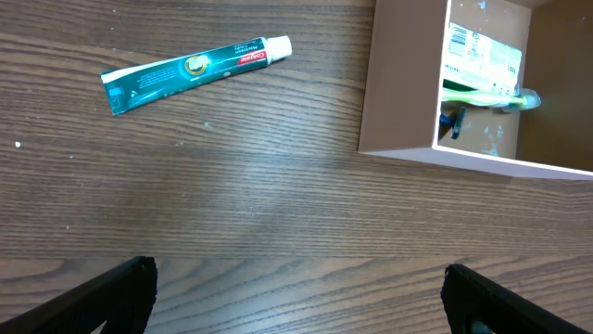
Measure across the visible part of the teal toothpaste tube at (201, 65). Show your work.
True size ≈ 14.6 cm
Edges: (107, 94), (289, 40)
Size in pixels = √((289 - 107)² + (94 - 40)²) = 190 px
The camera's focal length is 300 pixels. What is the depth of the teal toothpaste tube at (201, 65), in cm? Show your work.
Distance = focal length · true size / size in pixels = 300 · 14.6 / 190 = 23.1 cm
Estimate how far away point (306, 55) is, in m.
0.267
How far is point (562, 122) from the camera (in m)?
0.279
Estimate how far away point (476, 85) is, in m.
0.273
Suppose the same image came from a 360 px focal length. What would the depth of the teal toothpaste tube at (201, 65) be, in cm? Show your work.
Distance = focal length · true size / size in pixels = 360 · 14.6 / 190 = 27.7 cm
